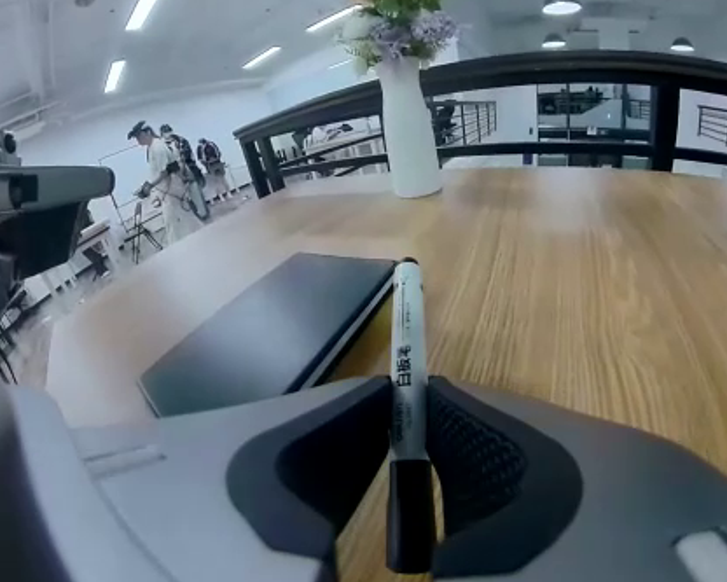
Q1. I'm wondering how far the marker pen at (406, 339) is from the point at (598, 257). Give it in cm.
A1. Straight line: 21.5cm.

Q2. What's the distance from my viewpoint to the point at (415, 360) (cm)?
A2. Roughly 11.4cm from the viewpoint.

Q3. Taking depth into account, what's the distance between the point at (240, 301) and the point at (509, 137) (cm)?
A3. I get 627.6cm.

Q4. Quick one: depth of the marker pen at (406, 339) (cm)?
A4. Somewhere near 11.9cm.

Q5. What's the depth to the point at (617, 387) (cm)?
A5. Approximately 10.5cm.

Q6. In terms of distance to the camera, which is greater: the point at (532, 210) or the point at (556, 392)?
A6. I'd go with the point at (532, 210).

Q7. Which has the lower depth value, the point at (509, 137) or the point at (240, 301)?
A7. The point at (240, 301) is nearer.

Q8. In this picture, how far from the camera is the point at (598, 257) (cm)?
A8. Roughly 18.6cm.

